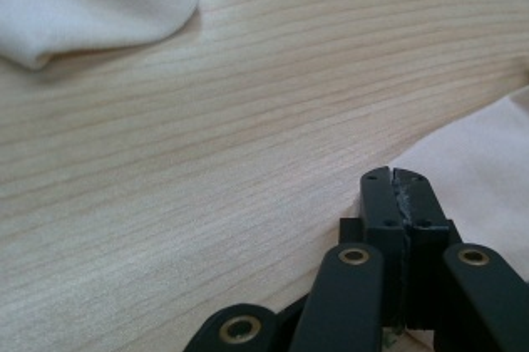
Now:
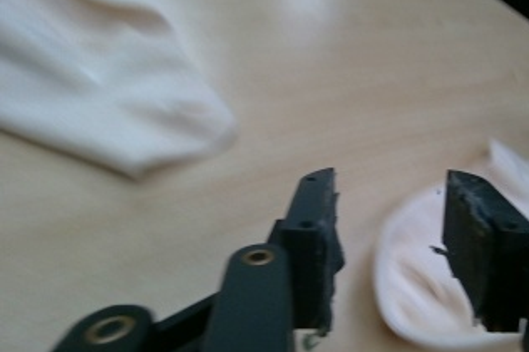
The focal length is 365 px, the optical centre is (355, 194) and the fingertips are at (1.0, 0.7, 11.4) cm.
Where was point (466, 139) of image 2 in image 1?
[520, 45]
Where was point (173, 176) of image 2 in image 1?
[97, 68]
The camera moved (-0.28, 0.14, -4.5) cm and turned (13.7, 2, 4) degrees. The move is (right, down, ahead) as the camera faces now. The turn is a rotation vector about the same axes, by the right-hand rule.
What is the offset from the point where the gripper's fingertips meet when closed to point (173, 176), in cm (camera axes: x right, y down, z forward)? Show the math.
Match in image 1: (97, 68)
Lens distortion: small
Corrected for the turn = (97, 68) rotated by (-13.7, -2, -4) degrees = (85, 176)
Parallax in x = 85 - 173 = -88 px
Pixels from centre = 85 - 355 = -270 px
Depth = (focal length × move right - pixels from centre × move ahead) / parallax = (365 × (-0.28) - (-270) × (-4.5)) / (-88) = (-102.2 - 1215) / (-88) = -1317.2 / (-88) = 15.0 cm
Right of the camera = (x - centre x) × depth / focal length = (173 - 355) × 15.0 / 365 = -7.5 cm
Down from the camera = (y - centre y) × depth / focal length = (176 - 194) × 15.0 / 365 = -0.7 cm
From the fingertips = (right, down, depth) - fingertips = (-7.5, -0.7, 15.0) - (1.0, 0.7, 11.4) = (-8.5, -1.4, 3.6) cm
Would closing now pinch that exact spot? no
